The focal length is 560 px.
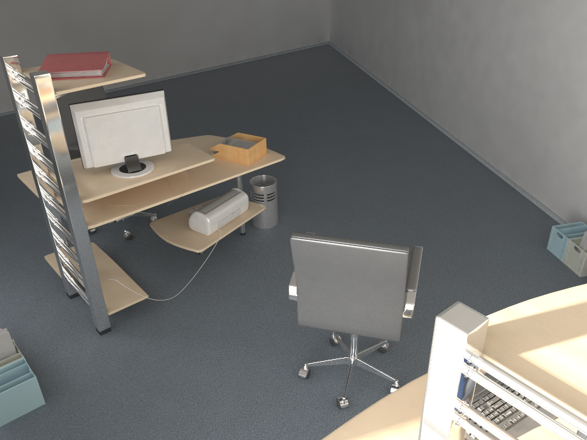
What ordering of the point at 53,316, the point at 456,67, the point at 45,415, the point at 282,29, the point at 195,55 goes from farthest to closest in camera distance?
1. the point at 282,29
2. the point at 195,55
3. the point at 456,67
4. the point at 53,316
5. the point at 45,415

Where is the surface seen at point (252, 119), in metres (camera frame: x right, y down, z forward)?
(-0.48, -1.17, 6.55)

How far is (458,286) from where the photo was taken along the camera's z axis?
3716 mm

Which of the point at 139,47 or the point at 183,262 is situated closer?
the point at 183,262

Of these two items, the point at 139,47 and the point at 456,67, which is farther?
the point at 139,47

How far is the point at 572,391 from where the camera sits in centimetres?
102

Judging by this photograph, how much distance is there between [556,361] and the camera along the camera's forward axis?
3.56ft

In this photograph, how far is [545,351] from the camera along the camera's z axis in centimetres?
111

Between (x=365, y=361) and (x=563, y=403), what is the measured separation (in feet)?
6.65

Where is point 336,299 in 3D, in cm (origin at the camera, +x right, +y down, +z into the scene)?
(19, 36, 252)

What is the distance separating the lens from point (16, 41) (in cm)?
662

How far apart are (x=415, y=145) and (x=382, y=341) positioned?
3088 mm

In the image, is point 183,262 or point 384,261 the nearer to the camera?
point 384,261

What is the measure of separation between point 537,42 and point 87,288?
3785 mm

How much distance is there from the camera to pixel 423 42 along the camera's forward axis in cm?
633

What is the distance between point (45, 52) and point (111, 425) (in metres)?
5.53

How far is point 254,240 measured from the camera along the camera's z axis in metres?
4.25

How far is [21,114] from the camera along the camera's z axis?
9.99 ft

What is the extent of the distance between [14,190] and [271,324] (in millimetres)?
3026

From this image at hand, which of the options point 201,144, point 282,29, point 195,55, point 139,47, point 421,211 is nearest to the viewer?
point 201,144

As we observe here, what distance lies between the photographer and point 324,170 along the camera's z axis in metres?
5.31

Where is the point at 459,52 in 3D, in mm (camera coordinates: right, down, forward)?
(1661, -1676, 5593)

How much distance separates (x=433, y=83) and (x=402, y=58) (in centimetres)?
90
